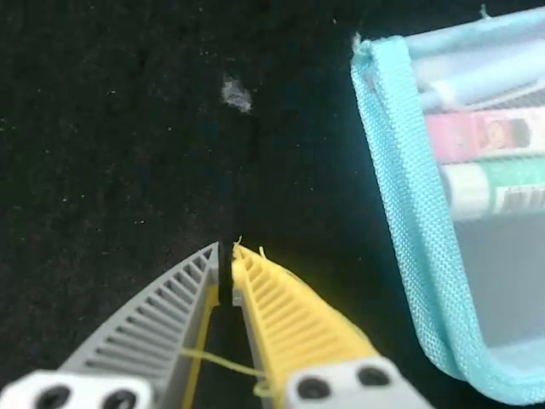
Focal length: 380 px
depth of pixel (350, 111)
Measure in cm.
Along the camera's viewing axis, pixel (350, 111) is 17.3 cm out.
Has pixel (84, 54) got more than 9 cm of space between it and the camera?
Yes
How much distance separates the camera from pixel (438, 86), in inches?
The distance from the camera to pixel (438, 86) is 6.4 in.
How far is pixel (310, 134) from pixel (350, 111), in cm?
Measured point to point, pixel (310, 134) and pixel (350, 111) are 2.1 cm apart.
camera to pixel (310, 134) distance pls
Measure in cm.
The estimated depth of pixel (310, 134) from the camera is 17.2 cm.
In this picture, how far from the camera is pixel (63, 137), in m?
Pixel (63, 137) appears at a camera distance of 0.178 m.
